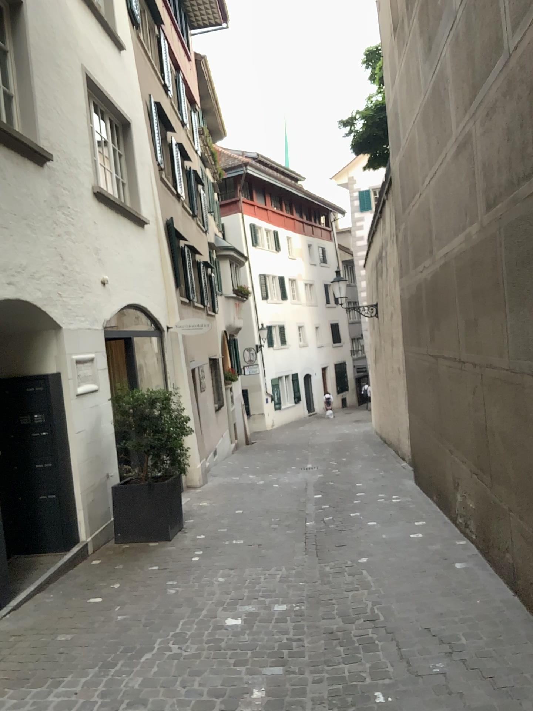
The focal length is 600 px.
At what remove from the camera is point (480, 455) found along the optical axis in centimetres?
430

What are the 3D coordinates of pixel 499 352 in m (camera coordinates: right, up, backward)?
(1.40, 0.00, -3.60)

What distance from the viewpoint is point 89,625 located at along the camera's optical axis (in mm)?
3992

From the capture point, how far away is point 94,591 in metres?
4.68

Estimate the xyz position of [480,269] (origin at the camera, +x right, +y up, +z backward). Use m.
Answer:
(1.36, 0.54, -3.82)

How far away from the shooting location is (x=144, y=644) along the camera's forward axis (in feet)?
11.9

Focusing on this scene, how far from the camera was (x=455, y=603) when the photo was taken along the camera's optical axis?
3.77 m

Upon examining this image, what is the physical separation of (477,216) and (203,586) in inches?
132

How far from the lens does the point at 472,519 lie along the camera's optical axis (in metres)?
4.67

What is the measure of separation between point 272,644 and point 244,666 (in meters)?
0.29

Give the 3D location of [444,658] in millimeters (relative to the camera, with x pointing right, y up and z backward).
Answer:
(920, -1587, -3111)

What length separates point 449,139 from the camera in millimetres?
4418

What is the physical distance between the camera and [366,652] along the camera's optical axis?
3.28 meters

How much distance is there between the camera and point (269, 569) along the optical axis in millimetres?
4867
